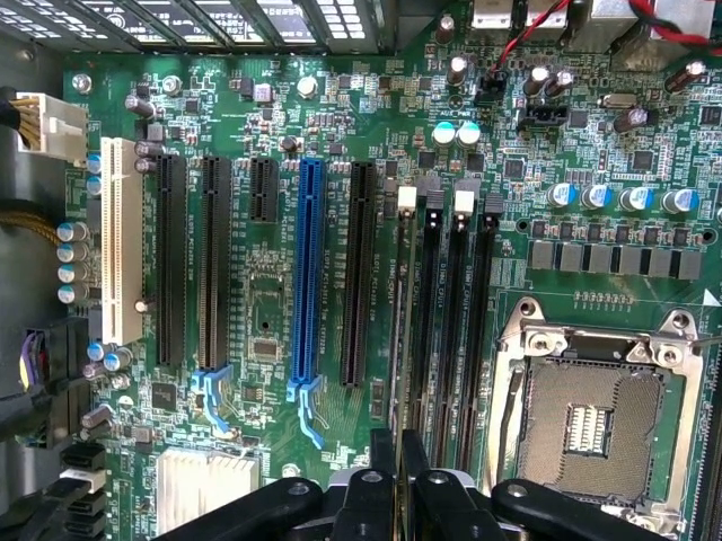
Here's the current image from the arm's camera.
Operator: Quick one: depth of the open processor socket at pixel (x=592, y=418)?
Robot: 18 cm.
Operator: Find the distance between the ram at pixel (x=401, y=339) and the camera.
Robot: 18 cm.
Operator: Can you tell me which is farther away, the spot at pixel (x=205, y=489) or the spot at pixel (x=579, y=96)?
Robot: The spot at pixel (x=205, y=489).
Operator: depth from camera for the spot at pixel (x=531, y=269)
Robot: 18 cm.
Operator: From the camera's point of view, is the spot at pixel (x=47, y=503) or the spot at pixel (x=695, y=251) farther away?
Robot: The spot at pixel (x=47, y=503).
Operator: What depth does the camera see the spot at pixel (x=581, y=419) at?
Robot: 18 cm.
Operator: Is the spot at pixel (x=151, y=116) nearer than 50 cm to the camera or not? Reply YES or NO.
Robot: YES.
Operator: How far does the open processor socket at pixel (x=592, y=418) sit from the ram at pixel (x=401, y=339)?
Robot: 8 cm.
